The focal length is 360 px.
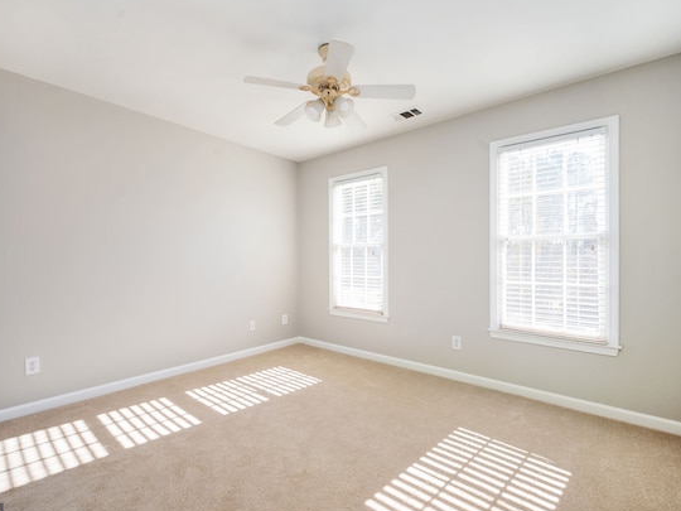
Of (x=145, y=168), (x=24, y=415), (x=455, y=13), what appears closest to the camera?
(x=455, y=13)

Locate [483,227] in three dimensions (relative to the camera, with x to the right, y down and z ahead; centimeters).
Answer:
(130, -25, 334)

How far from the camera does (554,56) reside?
8.26 ft

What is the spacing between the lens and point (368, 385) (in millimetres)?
3362

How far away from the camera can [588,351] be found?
2.81m

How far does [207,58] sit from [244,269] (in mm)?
2398

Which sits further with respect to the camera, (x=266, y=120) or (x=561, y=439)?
(x=266, y=120)

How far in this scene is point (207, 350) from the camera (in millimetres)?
3858

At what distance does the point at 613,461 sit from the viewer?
2.16 m

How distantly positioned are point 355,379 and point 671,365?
7.83 feet

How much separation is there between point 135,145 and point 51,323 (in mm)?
1683

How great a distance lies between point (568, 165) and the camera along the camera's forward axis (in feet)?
9.57

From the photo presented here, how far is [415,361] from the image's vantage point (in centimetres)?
383

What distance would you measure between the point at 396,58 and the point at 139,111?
237 centimetres

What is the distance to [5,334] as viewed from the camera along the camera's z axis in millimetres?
2522

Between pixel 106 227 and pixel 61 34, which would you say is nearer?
pixel 61 34

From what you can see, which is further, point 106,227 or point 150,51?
point 106,227

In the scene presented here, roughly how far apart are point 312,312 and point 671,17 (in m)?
4.11

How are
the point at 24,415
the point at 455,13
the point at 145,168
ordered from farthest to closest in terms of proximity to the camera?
the point at 145,168 → the point at 24,415 → the point at 455,13

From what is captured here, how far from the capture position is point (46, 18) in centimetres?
201

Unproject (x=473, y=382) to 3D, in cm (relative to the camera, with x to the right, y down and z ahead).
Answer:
(124, 120, 340)

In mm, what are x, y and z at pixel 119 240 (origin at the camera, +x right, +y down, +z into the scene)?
(-1987, -133, 3148)

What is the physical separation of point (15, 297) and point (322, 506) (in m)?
2.63
